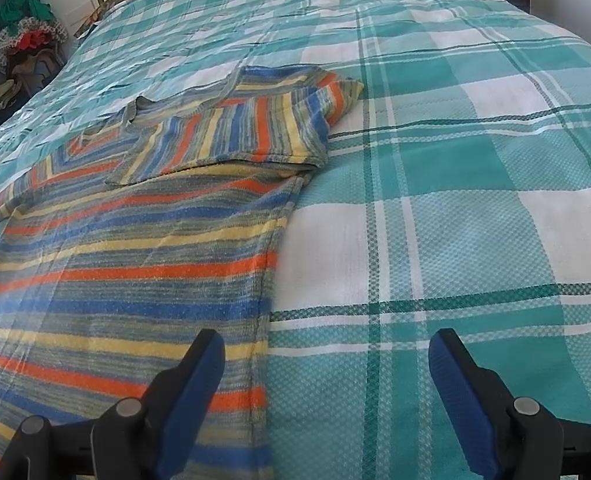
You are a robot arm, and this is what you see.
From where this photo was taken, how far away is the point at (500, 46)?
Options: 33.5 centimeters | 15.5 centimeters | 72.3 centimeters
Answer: 33.5 centimeters
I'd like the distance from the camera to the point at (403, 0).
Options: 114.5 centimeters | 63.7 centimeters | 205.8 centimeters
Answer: 63.7 centimeters
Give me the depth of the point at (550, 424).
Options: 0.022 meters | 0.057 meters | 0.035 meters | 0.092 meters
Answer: 0.057 meters
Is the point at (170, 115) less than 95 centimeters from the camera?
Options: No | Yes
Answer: Yes
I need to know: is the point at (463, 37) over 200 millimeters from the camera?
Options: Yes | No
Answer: Yes
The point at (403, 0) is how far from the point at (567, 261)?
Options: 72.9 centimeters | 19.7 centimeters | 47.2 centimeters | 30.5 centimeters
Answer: 72.9 centimeters
